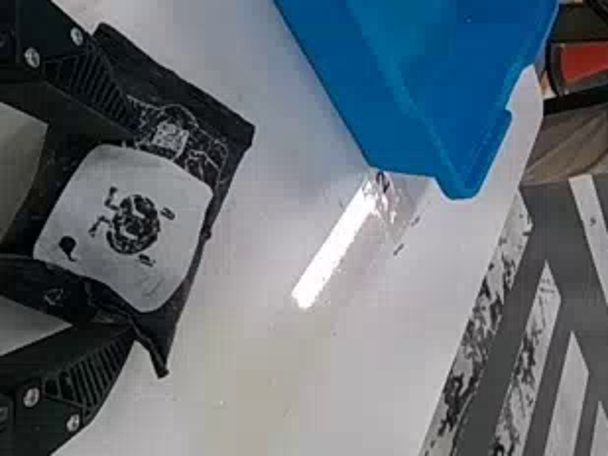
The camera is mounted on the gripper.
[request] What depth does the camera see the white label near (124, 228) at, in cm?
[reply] 16.8 centimeters
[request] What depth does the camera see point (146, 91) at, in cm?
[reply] 18.9 centimeters
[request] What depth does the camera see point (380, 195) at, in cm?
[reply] 35.6 centimeters
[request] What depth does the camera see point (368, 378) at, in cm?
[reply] 33.8 centimeters
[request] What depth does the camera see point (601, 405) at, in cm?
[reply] 367.2 centimeters
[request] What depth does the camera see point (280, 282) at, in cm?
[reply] 27.6 centimeters
